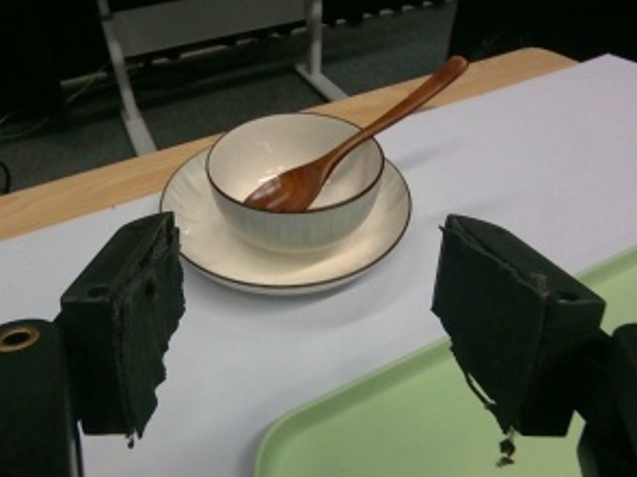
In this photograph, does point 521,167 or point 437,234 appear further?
point 521,167

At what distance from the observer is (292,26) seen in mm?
2244

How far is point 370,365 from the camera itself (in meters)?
0.279

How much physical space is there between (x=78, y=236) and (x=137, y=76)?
6.080 feet

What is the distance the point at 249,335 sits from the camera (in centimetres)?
29.0

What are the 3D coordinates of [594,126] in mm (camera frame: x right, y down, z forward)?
(262, -108, 478)

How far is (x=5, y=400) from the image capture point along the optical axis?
0.174 feet

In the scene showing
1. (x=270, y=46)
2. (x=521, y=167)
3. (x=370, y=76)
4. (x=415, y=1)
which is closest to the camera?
(x=521, y=167)

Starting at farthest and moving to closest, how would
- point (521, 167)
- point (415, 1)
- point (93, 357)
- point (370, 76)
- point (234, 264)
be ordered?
point (415, 1) > point (370, 76) > point (521, 167) > point (234, 264) > point (93, 357)

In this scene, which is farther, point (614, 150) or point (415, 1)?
point (415, 1)

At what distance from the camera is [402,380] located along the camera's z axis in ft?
0.876

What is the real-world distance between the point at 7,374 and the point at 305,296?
26.0cm

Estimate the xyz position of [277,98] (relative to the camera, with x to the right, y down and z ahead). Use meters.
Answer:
(-0.165, -0.551, 1.829)

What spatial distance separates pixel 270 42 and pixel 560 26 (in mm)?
1291

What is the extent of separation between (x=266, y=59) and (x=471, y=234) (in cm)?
216.7

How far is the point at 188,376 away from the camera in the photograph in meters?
0.268

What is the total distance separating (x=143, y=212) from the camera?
0.370m

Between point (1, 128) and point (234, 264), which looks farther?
point (1, 128)

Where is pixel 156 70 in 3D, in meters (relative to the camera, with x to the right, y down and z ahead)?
(-0.721, -0.748, 2.003)

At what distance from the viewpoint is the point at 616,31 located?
1.193 metres

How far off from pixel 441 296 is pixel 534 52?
656 millimetres

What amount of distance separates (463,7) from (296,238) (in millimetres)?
1500

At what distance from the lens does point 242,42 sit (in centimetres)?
220.9
